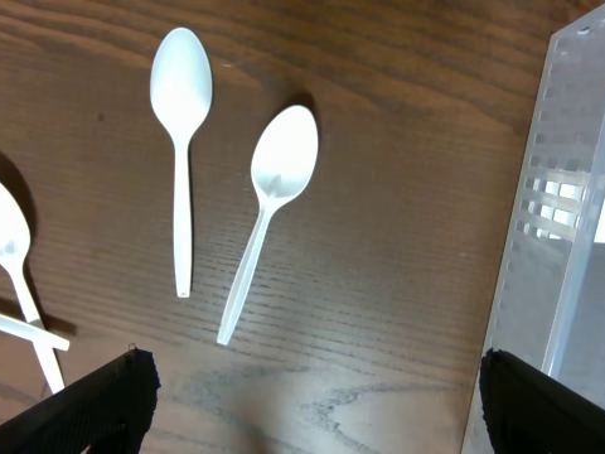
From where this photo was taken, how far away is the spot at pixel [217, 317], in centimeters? 28.4 centimeters
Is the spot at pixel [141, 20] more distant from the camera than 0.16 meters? yep
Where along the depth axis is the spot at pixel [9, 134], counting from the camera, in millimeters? 260 millimeters
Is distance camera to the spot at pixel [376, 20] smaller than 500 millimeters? yep
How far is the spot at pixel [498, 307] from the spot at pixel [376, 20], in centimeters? 20.3 centimeters
